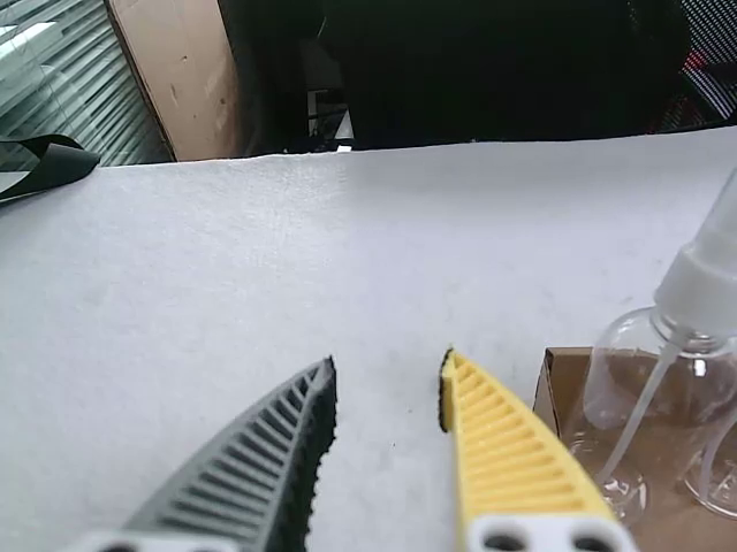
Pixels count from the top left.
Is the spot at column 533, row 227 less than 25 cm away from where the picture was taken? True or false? False
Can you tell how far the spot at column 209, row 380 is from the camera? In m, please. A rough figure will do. Roughly 0.28 m
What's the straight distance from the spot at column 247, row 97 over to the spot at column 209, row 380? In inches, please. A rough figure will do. Roughly 46 in
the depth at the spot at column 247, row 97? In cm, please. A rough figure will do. Roughly 131 cm
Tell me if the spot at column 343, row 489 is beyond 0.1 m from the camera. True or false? True
